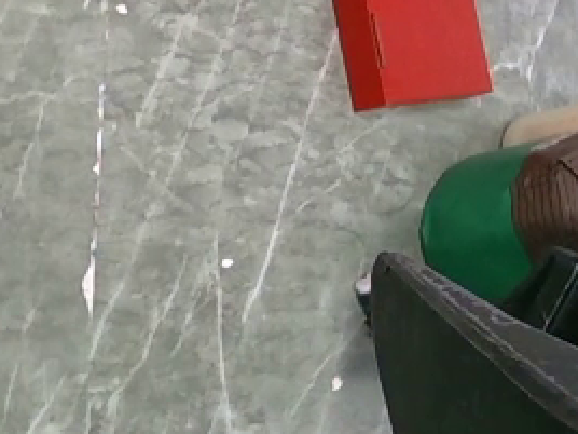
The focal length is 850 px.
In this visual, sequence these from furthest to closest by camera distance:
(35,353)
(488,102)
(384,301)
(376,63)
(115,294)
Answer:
(488,102) > (376,63) > (115,294) > (35,353) > (384,301)

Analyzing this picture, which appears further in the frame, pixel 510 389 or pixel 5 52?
pixel 5 52

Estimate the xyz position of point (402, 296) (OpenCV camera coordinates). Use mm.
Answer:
(17, 12, 134)

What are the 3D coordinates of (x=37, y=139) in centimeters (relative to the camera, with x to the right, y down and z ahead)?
(-11.4, -3.5, 37.3)

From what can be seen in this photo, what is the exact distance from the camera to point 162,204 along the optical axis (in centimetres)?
42.2

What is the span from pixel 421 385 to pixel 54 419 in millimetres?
277

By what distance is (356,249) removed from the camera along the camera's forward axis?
530mm

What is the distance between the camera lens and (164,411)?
0.410 metres

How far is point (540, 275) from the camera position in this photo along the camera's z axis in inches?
16.20

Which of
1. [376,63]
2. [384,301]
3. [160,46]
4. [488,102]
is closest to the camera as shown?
[384,301]

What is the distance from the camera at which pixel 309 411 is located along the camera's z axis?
484mm

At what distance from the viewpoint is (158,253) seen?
417mm

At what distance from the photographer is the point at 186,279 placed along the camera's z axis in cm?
42.9

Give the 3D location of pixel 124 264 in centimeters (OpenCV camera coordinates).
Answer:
(-7.9, 2.3, 40.1)

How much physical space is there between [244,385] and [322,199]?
12.4 cm

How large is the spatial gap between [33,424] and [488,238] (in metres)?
0.302

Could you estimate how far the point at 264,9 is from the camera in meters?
0.494

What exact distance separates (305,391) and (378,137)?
175 millimetres

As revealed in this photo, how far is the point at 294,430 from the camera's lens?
0.474m

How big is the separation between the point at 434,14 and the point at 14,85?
0.313 metres

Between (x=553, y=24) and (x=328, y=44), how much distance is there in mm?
312

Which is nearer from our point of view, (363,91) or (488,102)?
(363,91)

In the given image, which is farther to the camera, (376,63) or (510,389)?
(376,63)
